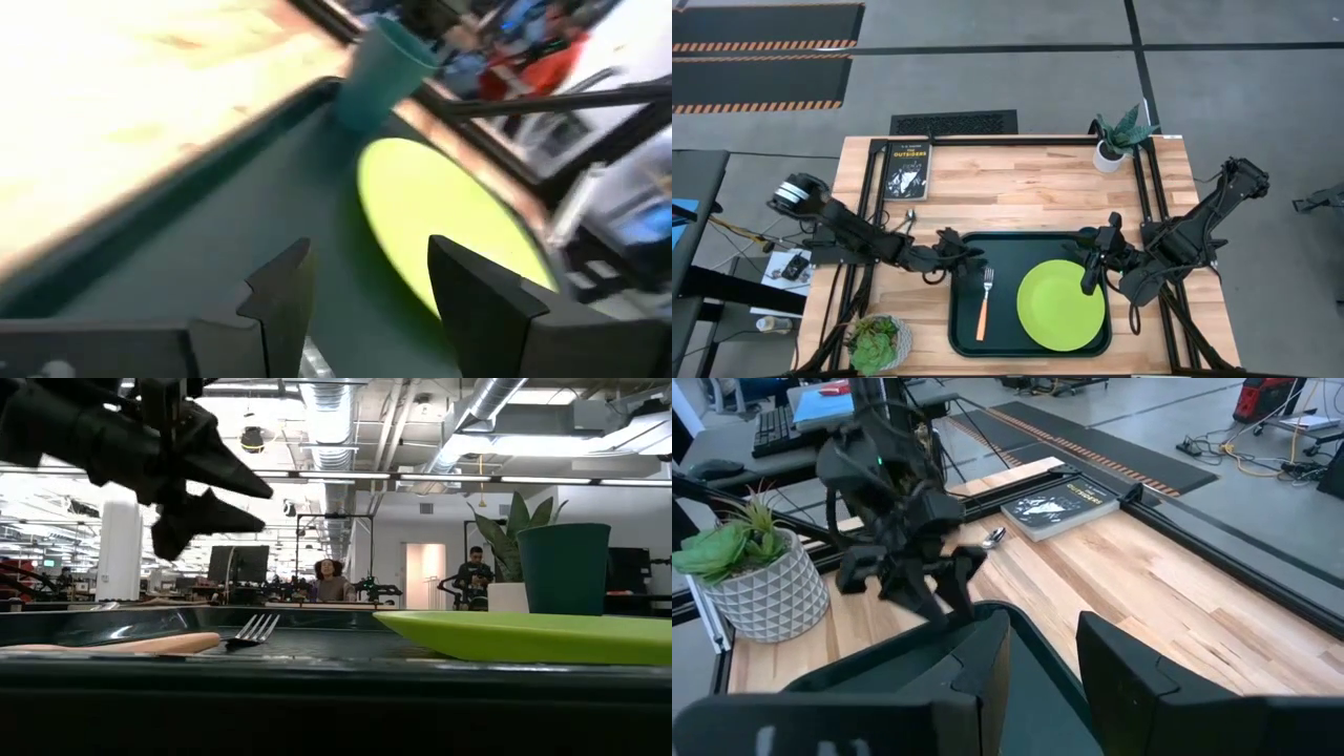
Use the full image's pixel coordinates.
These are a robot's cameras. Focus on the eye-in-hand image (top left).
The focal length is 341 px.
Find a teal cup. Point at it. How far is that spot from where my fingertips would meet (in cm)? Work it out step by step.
Where the fingertips would meet: at (370, 251), depth ≈ 11.0 cm
Teal cup: at (383, 64), depth ≈ 33.0 cm
Ahead = object depth - fingertip depth = 33.0 - 11.0 = 22.0 cm
Right of the fingertips ≈ 3.3 cm
Down from the fingertips ≈ -14.4 cm
Distance = sqrt(ahead^2 + right^2 + down^2) = sqrt(22.0^2 + 3.3^2 + (-14.4)^2) = 26.5 cm
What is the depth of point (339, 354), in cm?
20.2
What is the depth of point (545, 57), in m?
1.735
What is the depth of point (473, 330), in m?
0.078
